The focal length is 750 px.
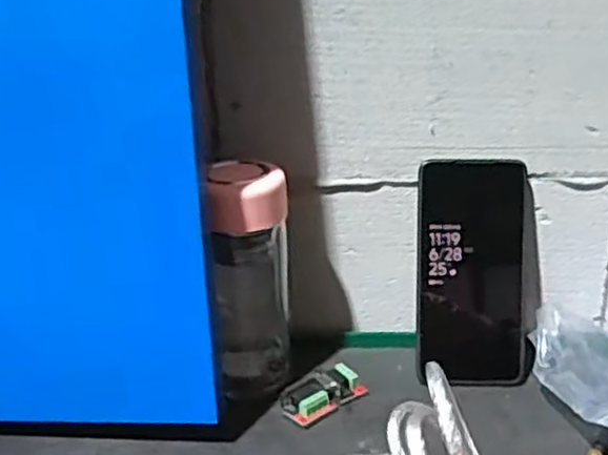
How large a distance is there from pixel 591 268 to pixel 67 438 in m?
0.401

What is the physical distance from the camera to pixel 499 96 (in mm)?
518

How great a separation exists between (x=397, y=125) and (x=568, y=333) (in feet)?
0.655

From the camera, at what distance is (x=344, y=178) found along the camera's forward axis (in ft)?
1.796

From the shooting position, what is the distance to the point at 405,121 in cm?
52.7

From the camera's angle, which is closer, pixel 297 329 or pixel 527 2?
pixel 527 2

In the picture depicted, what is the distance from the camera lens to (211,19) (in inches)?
20.45

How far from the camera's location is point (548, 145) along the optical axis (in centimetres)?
52.7

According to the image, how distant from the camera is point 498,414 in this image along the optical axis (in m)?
0.501

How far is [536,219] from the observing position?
1.808 ft

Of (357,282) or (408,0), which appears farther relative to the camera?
(357,282)

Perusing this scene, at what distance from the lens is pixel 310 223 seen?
0.562 meters

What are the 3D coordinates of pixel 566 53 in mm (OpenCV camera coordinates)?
(179, -119, 504)

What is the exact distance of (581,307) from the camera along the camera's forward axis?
0.576 meters

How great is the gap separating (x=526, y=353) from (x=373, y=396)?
115 mm

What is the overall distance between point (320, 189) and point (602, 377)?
237 mm

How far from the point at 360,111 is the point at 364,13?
0.219ft

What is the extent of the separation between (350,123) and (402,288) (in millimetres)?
137

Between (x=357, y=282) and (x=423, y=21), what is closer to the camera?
(x=423, y=21)

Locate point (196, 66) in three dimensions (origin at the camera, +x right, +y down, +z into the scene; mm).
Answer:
(-59, -88, 411)

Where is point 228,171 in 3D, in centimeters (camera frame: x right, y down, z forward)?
(-4.9, -3.6, 49.1)
